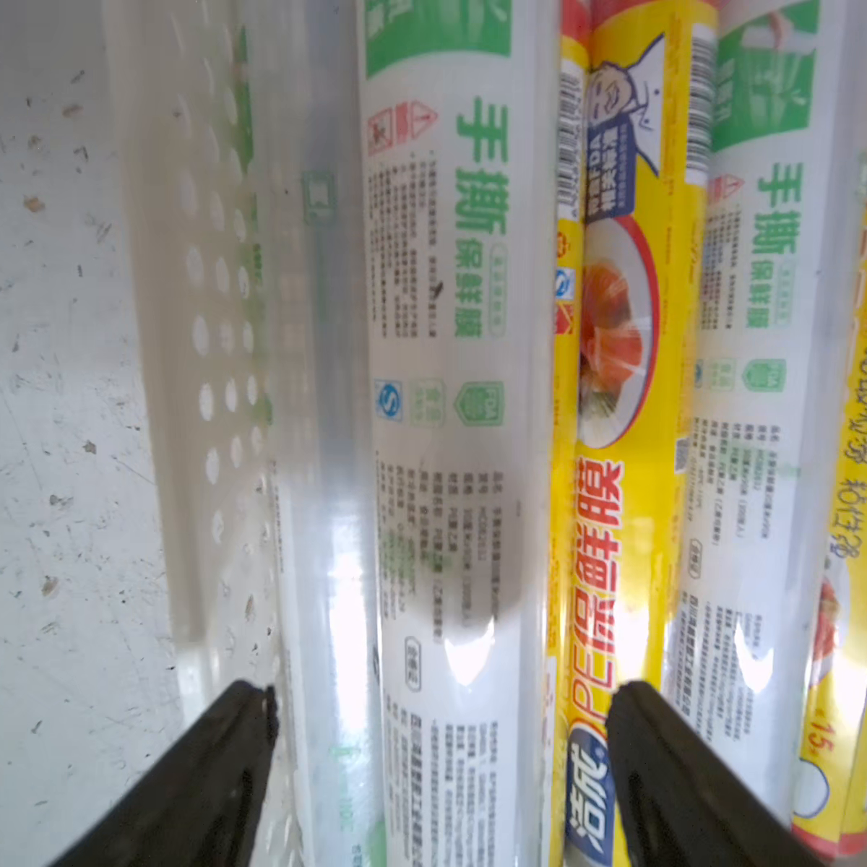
Q1. Does the ray from the fingers go within 3 cm of the silver-green roll near (448, 375)? Answer yes or no.
A1. No

Q2. How much does the wrist need to advance for the fingertips to be even with the silver-green roll near (448, 375) in centimeters? Digits only.
A2. 3.8

